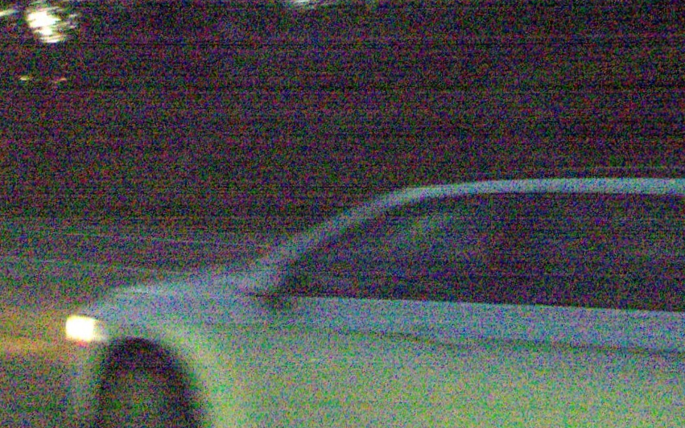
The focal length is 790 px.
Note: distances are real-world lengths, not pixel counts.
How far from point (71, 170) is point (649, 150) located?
1916 centimetres

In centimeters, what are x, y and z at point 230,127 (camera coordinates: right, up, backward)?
(-387, 288, -2697)

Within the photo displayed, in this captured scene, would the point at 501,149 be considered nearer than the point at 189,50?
Yes

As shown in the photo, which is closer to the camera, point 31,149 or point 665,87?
point 665,87

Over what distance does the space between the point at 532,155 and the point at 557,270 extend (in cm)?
1556

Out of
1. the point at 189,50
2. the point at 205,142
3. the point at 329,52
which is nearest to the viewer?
the point at 205,142

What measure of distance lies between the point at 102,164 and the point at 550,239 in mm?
26705

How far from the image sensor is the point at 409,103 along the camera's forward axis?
23.7 m

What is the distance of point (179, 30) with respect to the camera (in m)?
42.2

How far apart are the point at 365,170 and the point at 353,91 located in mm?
11063

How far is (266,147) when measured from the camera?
25.2 m

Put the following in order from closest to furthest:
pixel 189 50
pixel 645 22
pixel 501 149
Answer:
pixel 501 149
pixel 645 22
pixel 189 50

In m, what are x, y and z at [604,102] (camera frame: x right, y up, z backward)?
(6.50, 2.71, -19.95)

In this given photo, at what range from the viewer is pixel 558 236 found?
2909 millimetres

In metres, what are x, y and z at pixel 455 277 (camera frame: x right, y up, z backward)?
(0.58, -0.31, -4.20)

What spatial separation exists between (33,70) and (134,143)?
60.2 ft

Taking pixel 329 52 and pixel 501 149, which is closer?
pixel 501 149

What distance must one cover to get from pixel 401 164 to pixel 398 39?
42.1 ft

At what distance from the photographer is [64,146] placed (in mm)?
29917

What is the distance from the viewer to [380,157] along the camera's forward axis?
22.9 metres

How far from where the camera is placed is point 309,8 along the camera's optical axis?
57.4 m

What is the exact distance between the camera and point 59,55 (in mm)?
45700

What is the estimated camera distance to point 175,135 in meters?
27.4
